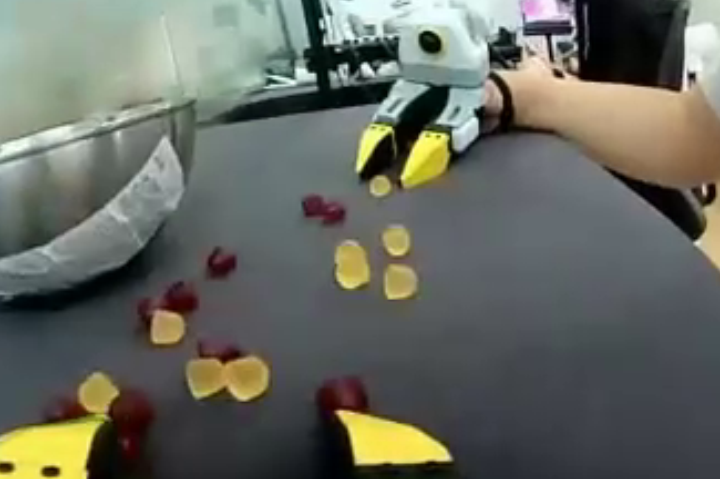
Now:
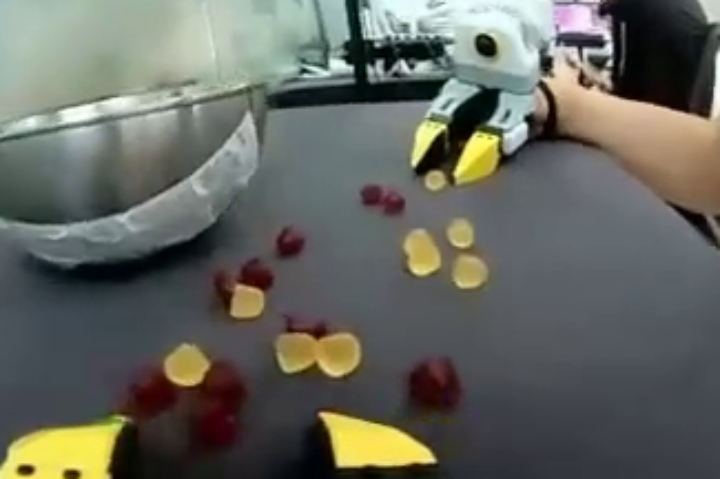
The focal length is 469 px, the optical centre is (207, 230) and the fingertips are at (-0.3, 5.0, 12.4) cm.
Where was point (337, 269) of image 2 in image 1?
[269, 287]
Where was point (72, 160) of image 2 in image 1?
[0, 196]
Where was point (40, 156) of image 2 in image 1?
out of view
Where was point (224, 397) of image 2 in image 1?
[131, 424]
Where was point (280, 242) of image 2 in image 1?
[210, 263]
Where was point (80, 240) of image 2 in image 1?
[8, 274]
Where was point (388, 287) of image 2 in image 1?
[317, 302]
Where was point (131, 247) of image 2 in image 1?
[61, 277]
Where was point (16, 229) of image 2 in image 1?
out of view
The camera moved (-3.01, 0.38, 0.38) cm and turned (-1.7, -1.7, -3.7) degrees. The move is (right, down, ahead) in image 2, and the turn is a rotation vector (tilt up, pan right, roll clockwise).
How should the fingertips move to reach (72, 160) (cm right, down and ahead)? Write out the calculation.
In image 1: (0, 196)
Lens distortion: too large to triangulate
Estimated depth ~ 19.0 cm
Right of the camera ~ -5.7 cm
Down from the camera ~ -2.9 cm
From the fingertips = (right, down, depth) - fingertips = (-5.7, -2.9, 19.0) - (-0.3, 5.0, 12.4) = (-5.4, -7.9, 6.6) cm
Between the fingers? no
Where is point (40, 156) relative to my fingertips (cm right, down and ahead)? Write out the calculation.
In image 1: out of view, so can't triangulate
Estimated depth ~ 18.8 cm
Right of the camera ~ -7.0 cm
Down from the camera ~ -3.1 cm
From the fingertips = (right, down, depth) - fingertips = (-7.0, -3.1, 18.8) - (-0.3, 5.0, 12.4) = (-6.7, -8.1, 6.4) cm
Between the fingers? no
